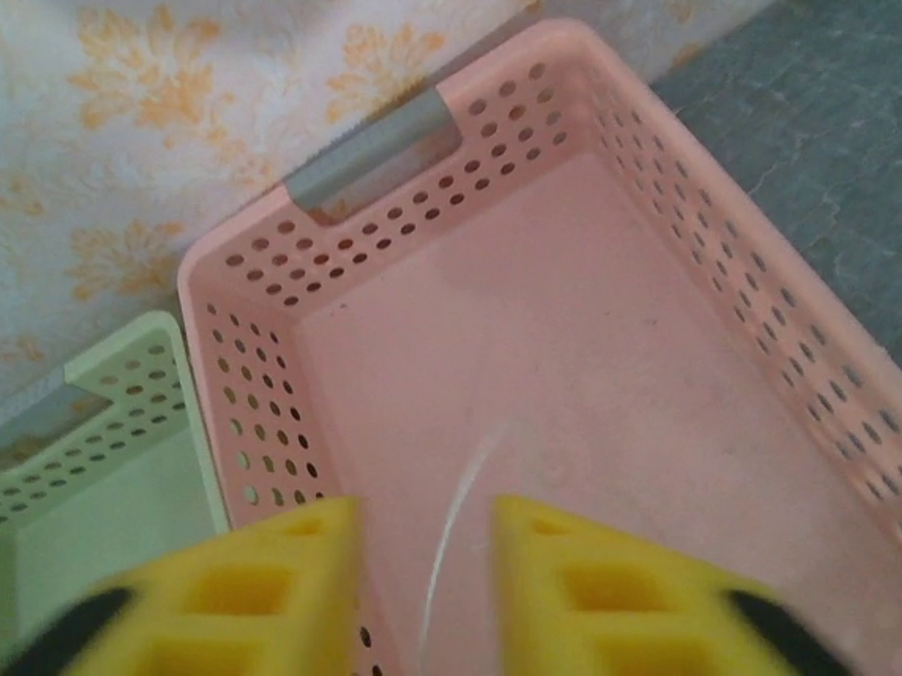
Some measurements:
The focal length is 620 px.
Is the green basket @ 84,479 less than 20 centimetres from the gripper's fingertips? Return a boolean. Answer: false
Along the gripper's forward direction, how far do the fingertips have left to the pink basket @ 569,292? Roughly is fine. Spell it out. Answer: twenty centimetres
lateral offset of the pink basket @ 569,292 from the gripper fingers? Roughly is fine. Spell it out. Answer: right: seven centimetres
